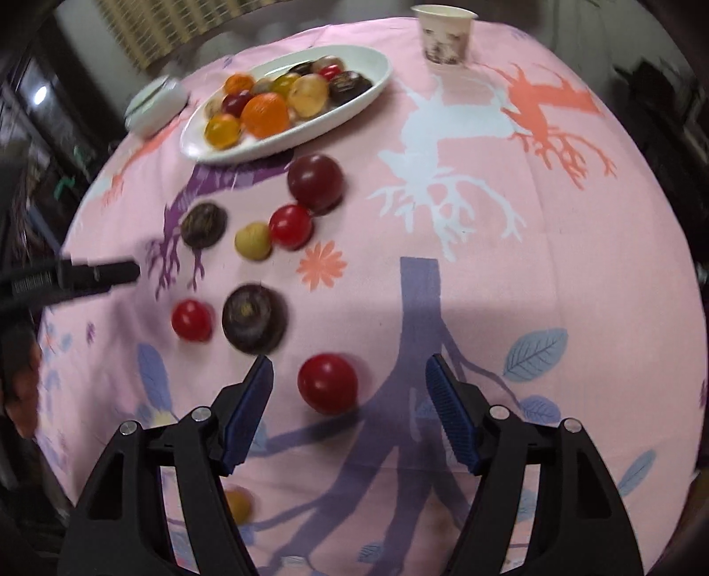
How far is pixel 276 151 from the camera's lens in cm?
20.5

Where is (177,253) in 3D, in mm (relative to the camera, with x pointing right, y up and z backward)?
(-157, 33, -209)

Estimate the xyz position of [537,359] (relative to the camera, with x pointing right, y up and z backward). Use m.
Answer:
(0.105, -0.039, -0.124)

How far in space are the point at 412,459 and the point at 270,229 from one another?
163 millimetres

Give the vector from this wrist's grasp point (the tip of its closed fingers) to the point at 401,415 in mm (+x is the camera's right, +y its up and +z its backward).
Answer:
(26, -30, -3)

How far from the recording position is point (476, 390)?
86 millimetres

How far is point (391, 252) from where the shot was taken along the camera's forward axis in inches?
6.59

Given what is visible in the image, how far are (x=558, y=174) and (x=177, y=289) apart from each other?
1.059 ft

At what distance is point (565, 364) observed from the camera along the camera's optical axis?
0.117 m

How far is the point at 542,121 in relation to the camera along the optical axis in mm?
171

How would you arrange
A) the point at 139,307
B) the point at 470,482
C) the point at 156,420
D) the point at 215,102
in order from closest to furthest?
1. the point at 470,482
2. the point at 156,420
3. the point at 139,307
4. the point at 215,102

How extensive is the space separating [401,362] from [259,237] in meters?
0.120

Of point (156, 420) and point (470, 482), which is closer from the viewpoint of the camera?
point (470, 482)

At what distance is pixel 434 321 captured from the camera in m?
0.148

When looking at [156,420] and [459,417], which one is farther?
[156,420]

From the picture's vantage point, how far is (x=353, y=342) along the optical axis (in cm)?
15.3

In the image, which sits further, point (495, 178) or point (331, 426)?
point (495, 178)

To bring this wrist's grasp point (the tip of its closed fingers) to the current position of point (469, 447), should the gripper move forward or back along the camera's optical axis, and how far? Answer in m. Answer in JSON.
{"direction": "back", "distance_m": 0.063}

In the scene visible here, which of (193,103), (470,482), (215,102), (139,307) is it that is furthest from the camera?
(193,103)

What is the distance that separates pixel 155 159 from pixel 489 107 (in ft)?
1.450

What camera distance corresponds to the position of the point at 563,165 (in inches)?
6.06

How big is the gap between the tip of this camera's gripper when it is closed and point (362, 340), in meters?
0.025

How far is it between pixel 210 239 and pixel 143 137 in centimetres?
41.6

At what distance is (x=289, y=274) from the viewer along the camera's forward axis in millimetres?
177

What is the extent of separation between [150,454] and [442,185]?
21.5cm

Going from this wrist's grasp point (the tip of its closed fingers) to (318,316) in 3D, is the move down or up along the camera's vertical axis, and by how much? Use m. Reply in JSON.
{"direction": "up", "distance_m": 0.021}

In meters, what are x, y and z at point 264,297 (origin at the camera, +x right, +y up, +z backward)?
(-0.050, -0.005, -0.153)
